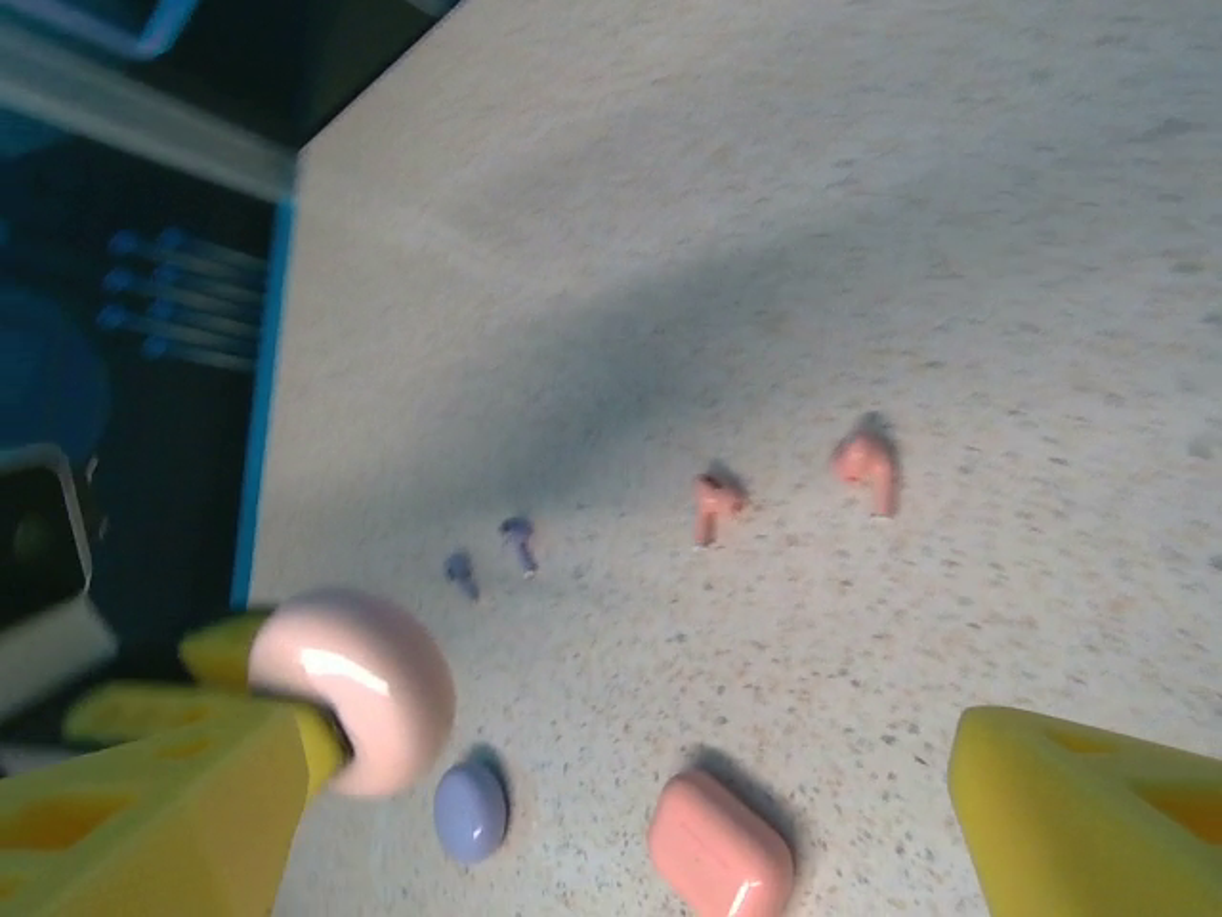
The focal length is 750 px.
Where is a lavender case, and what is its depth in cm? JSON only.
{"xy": [472, 812], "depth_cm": 37.9}
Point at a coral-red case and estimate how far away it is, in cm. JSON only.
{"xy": [720, 845], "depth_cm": 27.0}
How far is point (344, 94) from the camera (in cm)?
68.1
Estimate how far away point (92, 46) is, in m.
0.641
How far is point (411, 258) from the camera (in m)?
0.554
